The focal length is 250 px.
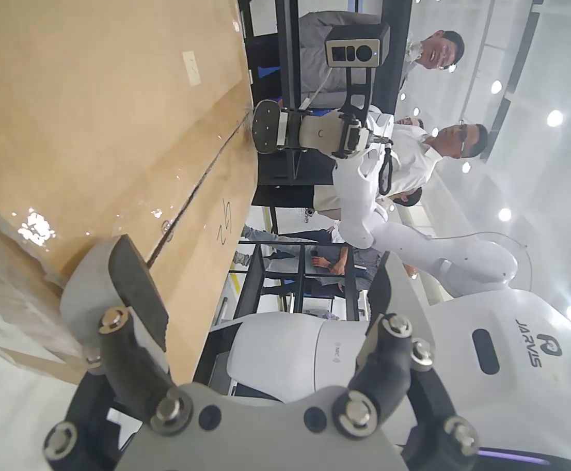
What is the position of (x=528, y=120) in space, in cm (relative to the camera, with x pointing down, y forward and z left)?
(-190.8, 415.4, -404.7)

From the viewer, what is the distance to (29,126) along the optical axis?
62 mm

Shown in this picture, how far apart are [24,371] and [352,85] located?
483 mm

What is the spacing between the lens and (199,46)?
17.6 centimetres

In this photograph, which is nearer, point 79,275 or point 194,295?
point 79,275

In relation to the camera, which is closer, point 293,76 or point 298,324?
point 298,324

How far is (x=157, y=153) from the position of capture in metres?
0.129

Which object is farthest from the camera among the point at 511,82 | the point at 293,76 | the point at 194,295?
the point at 511,82

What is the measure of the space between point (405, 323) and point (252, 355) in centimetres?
49.3

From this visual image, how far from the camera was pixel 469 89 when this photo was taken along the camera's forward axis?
5.211 m

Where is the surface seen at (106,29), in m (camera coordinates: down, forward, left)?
(-0.084, 0.090, 0.072)

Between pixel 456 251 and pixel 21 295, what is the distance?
0.697m

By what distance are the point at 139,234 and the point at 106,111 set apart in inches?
2.15

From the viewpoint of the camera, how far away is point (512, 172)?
4495mm

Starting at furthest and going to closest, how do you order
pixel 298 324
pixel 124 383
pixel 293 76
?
pixel 293 76
pixel 298 324
pixel 124 383

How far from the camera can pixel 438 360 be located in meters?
0.385

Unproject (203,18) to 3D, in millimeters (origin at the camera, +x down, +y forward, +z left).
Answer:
(-164, 179, 61)

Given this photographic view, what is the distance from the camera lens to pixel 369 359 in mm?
72

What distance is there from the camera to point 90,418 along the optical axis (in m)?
0.059

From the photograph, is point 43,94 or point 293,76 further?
point 293,76

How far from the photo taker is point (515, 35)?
13.454 feet

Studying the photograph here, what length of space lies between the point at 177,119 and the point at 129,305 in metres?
0.123

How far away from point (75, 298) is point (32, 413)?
26.8cm
